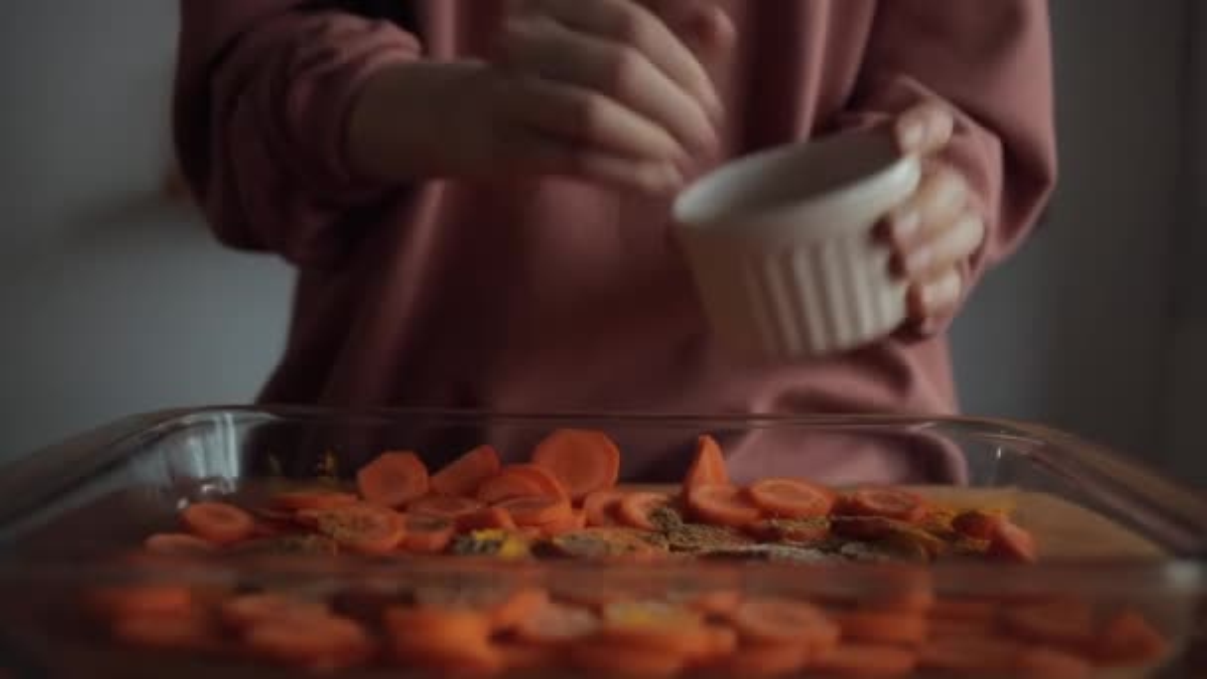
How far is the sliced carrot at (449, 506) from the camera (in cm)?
47.0
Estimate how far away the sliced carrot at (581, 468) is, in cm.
50.7
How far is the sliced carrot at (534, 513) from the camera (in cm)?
45.6
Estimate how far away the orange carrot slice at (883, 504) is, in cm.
47.8
